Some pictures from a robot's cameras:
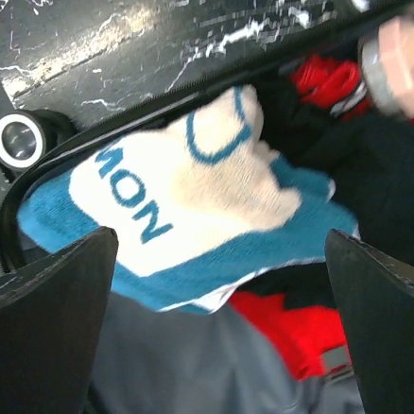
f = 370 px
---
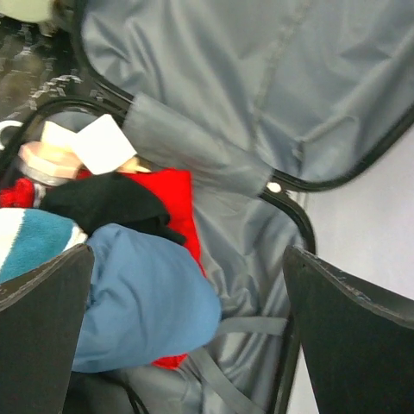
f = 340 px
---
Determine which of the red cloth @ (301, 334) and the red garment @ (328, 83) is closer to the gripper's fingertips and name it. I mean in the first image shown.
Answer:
The red garment.
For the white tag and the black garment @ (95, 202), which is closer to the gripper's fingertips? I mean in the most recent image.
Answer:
The black garment.
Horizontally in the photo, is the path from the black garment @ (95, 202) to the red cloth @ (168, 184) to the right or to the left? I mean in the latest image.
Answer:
Right.
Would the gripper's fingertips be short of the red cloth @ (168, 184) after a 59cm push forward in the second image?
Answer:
No.
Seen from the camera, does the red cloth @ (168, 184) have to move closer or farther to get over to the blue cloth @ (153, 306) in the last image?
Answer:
Closer.
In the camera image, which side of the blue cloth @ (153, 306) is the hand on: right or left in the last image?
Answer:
Right.
